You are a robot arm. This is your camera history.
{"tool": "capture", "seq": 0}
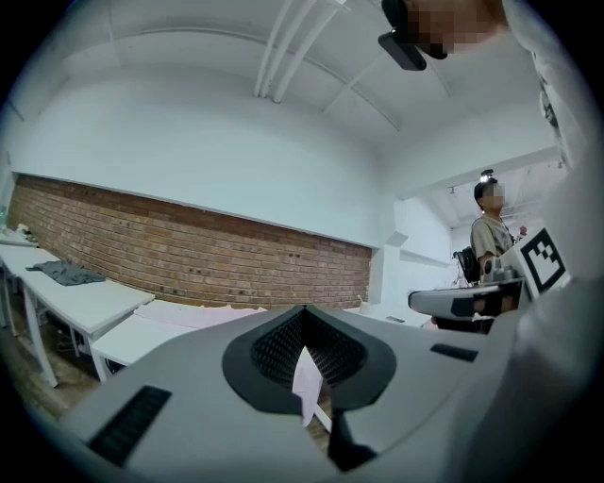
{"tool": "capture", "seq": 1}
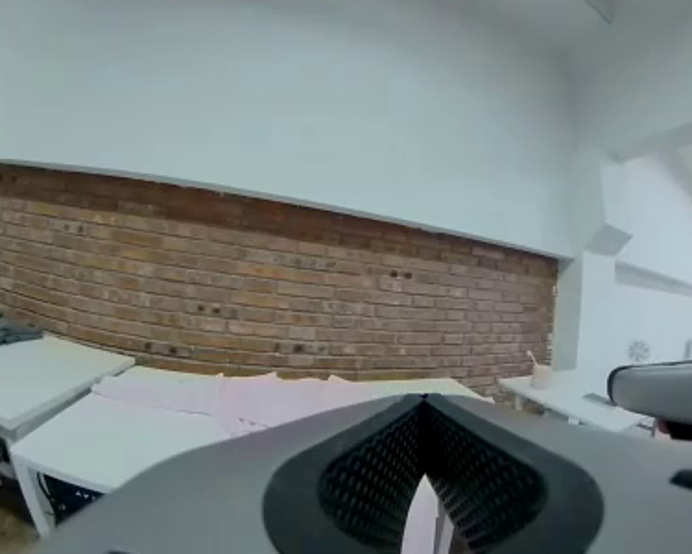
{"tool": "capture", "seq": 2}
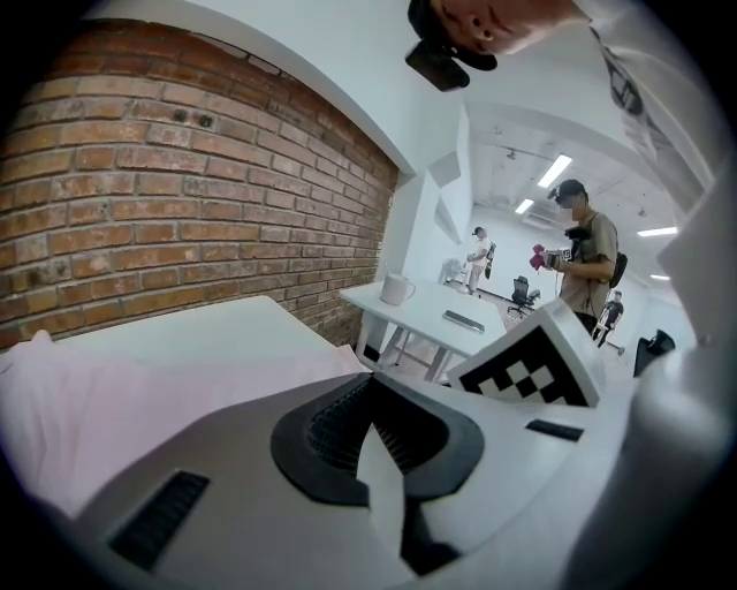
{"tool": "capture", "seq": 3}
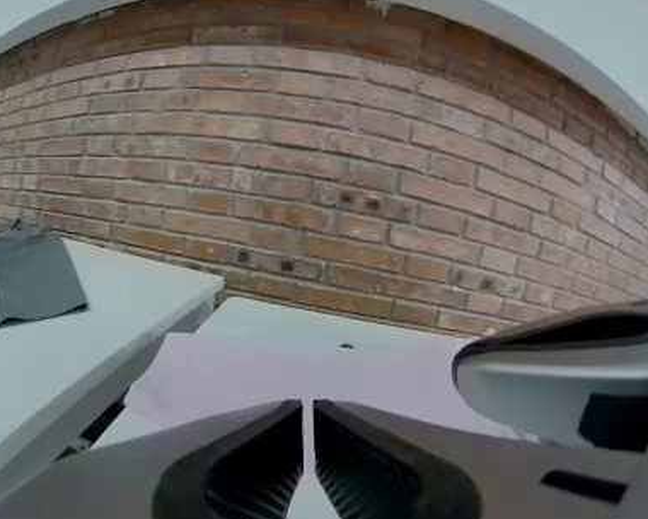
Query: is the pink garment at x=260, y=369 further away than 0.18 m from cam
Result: Yes
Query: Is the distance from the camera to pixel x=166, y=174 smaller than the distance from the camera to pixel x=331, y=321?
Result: No
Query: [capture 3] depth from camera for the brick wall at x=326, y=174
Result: Somewhere near 0.538 m.
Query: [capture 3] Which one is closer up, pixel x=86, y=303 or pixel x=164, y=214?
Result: Pixel x=86, y=303 is closer.
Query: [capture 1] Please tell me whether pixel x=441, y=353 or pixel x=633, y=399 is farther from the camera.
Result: Pixel x=441, y=353.
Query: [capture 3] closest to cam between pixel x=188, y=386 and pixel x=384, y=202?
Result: It looks like pixel x=188, y=386 is nearer.
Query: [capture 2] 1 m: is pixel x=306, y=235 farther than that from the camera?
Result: No
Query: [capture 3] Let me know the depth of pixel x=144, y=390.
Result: Its depth is about 0.180 m.
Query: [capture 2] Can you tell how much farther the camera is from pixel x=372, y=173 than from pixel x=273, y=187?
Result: 0.324 m.
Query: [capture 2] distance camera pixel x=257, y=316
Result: 0.293 m.
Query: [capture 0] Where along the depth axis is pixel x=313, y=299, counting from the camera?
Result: Approximately 0.907 m.
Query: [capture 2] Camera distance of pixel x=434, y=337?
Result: Maybe 0.426 m.
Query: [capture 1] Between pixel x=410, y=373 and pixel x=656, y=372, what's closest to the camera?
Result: Pixel x=656, y=372 is closer to the camera.
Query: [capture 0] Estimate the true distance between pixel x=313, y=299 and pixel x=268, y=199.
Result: 0.687 m or so.
